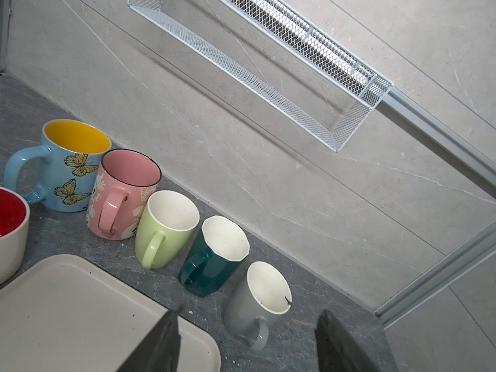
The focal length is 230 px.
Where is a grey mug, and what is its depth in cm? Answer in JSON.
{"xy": [247, 324], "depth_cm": 34.0}
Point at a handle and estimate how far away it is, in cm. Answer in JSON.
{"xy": [117, 195], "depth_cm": 30.8}
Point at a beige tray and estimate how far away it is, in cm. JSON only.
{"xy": [52, 334], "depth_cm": 26.0}
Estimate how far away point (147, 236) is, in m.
0.337
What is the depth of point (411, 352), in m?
0.566
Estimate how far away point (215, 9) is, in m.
0.476
